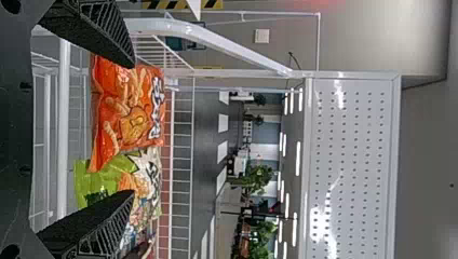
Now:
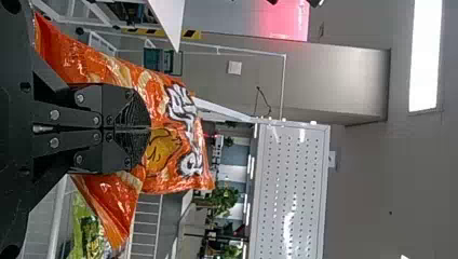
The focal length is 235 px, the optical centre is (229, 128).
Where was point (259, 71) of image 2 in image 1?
[290, 37]
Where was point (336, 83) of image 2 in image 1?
[380, 42]
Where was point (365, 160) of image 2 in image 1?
[417, 128]
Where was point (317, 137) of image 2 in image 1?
[382, 90]
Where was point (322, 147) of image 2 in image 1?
[390, 100]
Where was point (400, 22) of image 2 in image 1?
out of view
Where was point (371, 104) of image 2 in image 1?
[426, 62]
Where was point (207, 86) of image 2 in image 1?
[234, 59]
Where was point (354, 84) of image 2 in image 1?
[403, 41]
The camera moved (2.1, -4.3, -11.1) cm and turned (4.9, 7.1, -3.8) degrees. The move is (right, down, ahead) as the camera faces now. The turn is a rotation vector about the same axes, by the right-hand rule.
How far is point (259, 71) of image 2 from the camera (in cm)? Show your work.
Match in image 1: (290, 37)
Lens distortion: small
With the camera's turn undone = (290, 37) rotated by (-4.9, -7.1, 3.8) degrees = (263, 64)
Parallax in y = 64 − 71 = -7 px, too small to triangulate
Depth by eye ≈ 232.0 cm
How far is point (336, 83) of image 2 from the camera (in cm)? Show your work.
Match in image 1: (380, 42)
Lens distortion: small
With the camera's turn undone = (380, 42) rotated by (-4.9, -7.1, 3.8) degrees = (343, 77)
Parallax in x = 343 − 336 = 7 px, too small to triangulate
Depth by eye ≈ 231.3 cm
